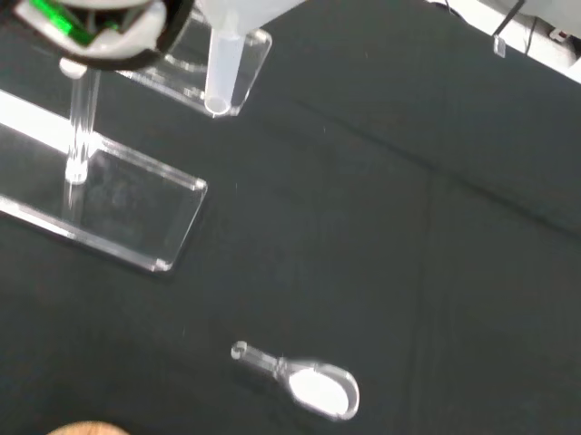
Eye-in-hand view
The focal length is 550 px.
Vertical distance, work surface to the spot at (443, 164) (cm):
0.0
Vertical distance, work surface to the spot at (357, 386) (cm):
1.7
